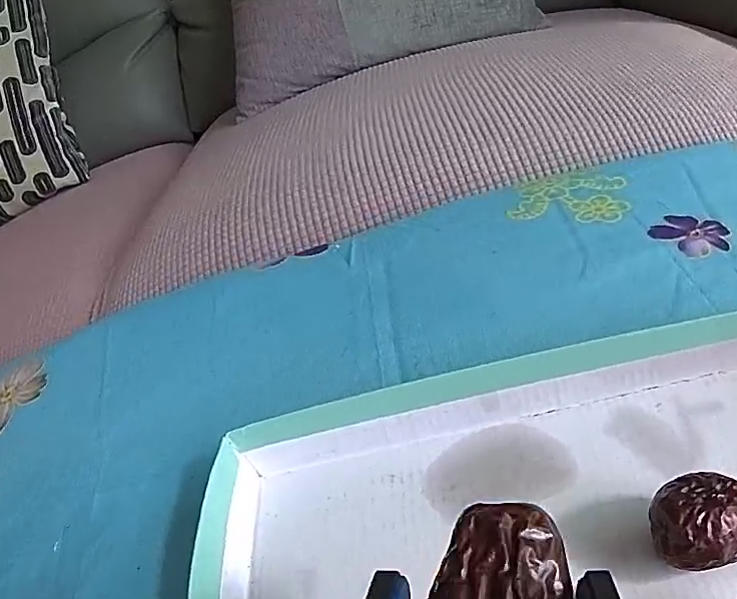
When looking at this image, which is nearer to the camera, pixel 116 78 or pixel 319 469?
pixel 319 469

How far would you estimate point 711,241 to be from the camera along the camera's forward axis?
0.32 meters

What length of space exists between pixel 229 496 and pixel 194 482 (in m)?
0.05

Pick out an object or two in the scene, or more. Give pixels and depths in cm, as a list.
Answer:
- teal-rimmed white tray [699, 344]: 23.2 cm

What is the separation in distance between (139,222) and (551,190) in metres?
0.54

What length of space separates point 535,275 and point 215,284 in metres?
0.23

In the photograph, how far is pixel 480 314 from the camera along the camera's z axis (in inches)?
12.70

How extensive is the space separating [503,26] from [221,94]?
46.9 cm

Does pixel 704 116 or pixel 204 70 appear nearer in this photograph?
pixel 704 116

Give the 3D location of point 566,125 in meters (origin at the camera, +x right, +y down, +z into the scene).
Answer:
(0.159, -0.153, 0.489)

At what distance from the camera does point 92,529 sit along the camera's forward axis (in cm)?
29.4

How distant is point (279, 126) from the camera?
688mm

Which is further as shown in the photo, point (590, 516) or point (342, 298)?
point (342, 298)

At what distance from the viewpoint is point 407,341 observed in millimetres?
325

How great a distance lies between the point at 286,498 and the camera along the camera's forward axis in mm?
264

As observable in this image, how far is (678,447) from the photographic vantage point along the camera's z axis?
0.711ft

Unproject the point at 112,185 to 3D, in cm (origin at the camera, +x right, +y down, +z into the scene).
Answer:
(-37.4, -17.8, 83.4)

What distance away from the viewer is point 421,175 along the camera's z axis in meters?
0.49
